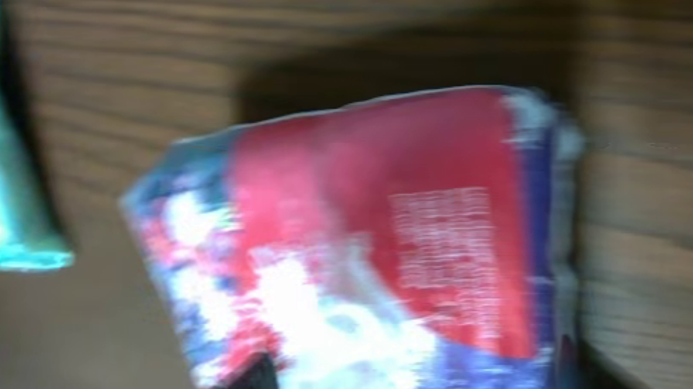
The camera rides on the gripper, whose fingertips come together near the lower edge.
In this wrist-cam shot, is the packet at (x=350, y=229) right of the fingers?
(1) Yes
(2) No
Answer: (2) No
